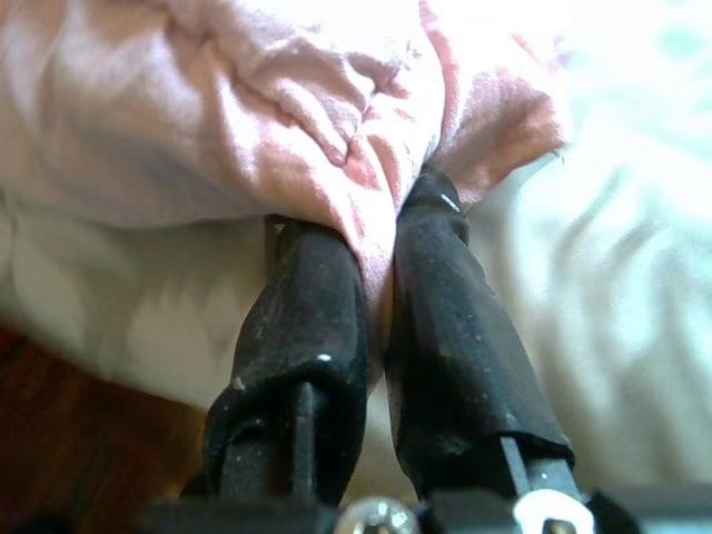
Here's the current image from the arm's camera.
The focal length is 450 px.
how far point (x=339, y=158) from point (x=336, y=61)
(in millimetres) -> 16 millimetres
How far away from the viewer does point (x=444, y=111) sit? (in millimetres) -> 93 millimetres
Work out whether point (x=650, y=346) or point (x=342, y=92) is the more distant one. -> point (x=650, y=346)
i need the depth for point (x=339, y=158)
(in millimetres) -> 73 millimetres
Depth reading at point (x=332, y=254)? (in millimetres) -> 63 millimetres
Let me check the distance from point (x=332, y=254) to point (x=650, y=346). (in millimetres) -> 108 millimetres
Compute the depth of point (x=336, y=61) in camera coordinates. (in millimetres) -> 73 millimetres
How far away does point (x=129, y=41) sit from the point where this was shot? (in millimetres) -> 81 millimetres
